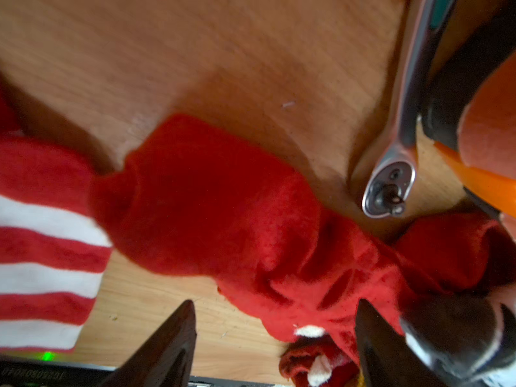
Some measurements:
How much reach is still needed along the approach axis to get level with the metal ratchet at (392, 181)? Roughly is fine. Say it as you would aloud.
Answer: Twenty-six millimetres.
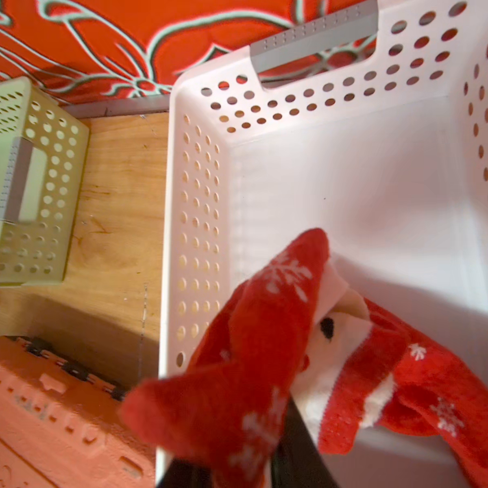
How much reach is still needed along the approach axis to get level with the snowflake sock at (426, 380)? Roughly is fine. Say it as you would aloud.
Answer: Forty millimetres.
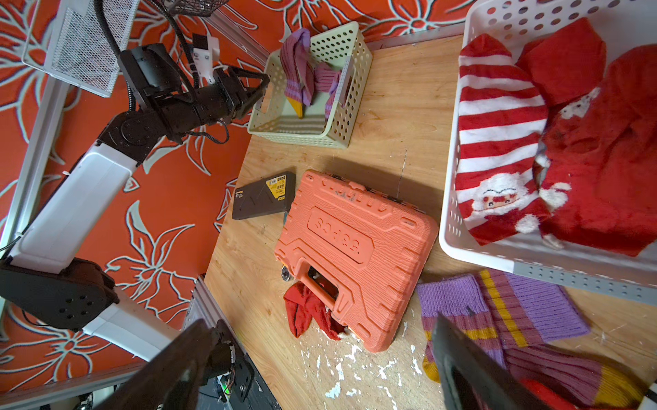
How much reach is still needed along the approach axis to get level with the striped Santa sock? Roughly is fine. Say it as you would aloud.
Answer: One hundred ninety-four millimetres.
